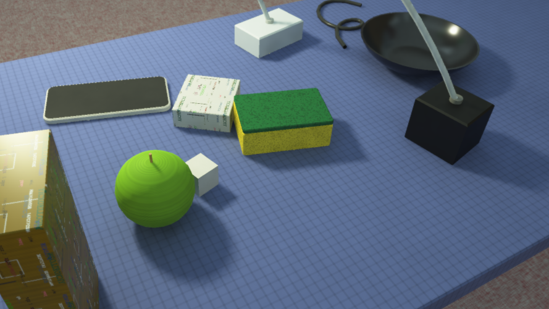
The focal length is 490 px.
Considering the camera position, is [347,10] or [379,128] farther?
[347,10]

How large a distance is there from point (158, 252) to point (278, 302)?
0.125 metres

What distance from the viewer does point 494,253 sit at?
1.610ft

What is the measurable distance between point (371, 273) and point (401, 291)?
31 mm

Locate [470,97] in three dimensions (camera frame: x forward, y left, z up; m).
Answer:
(0.582, -0.231, 0.067)

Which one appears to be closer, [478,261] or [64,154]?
[478,261]

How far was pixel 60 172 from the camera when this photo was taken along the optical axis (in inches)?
13.59

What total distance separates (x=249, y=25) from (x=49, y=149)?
47.7 cm

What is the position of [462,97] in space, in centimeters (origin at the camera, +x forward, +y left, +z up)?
(57.4, -21.8, 6.6)

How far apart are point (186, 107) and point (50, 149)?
28.3cm

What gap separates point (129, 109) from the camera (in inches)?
24.47

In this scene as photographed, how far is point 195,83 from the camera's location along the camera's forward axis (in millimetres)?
638

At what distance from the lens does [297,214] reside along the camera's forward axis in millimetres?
516

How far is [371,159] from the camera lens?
1.922ft

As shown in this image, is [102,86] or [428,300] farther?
[102,86]

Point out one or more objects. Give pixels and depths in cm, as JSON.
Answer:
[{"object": "block", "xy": [203, 173], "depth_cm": 51.4}, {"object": "box", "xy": [206, 103], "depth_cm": 60.7}, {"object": "bowl", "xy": [412, 47], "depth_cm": 78.2}]

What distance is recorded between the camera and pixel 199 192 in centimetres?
52.2

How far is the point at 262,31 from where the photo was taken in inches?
28.86
